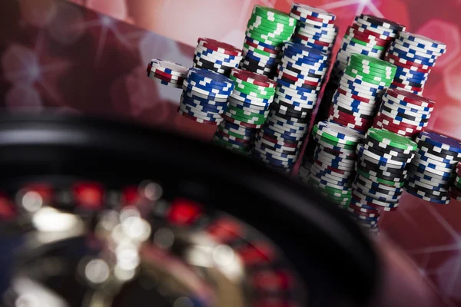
(1) So how far away from us is the green poker chip located at column 392, row 139 in this picture? Answer in centimetres. Reply in plain English.
Solution: The distance between the lens and the green poker chip located at column 392, row 139 is 65.3 centimeters.
(2) Find the bigger object: the tall chip stack located at column 291, row 107 or the red poker chip located at column 399, row 122. Reply in plain English.
Solution: In reality, between the tall chip stack located at column 291, row 107 and the red poker chip located at column 399, row 122, the bigger object is the tall chip stack.
(3) What is the length of the black poker chip located at column 393, row 157 at its widest or tallest, whichever is longer? Answer in centimetres. Reply in plain English.
Solution: The overall length of the black poker chip located at column 393, row 157 works out to 3.3 centimeters.
(4) I'm about to grab the tall chip stack located at column 291, row 107. How wide is it? Answer in centimetres. Reply in plain English.
Solution: A gripper closing on the tall chip stack located at column 291, row 107 needs an opening of about 3.2 centimeters.
(5) Report the longest visible dimension of the green poker chip located at column 392, row 139. Answer in centimetres. Reply in plain English.
Solution: The physical length of the green poker chip located at column 392, row 139 comes to roughly 4.0 centimeters.
(6) What is the distance between the camera and the black poker chip located at column 393, row 157? Answer in centimetres. Reply in plain English.
Solution: Seen from the camera, the black poker chip located at column 393, row 157 lies at a depth of 64.8 centimeters.
